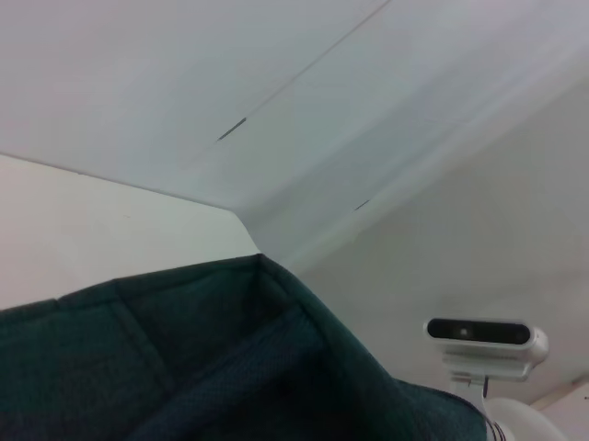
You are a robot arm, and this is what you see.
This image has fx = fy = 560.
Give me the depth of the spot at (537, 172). The depth is 1.387 metres.
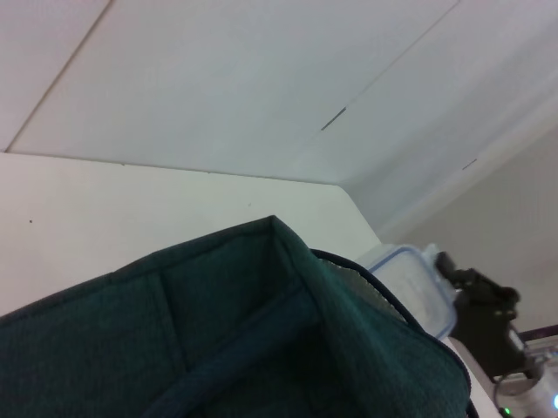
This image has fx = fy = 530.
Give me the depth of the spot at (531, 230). The depth is 1.377 metres.
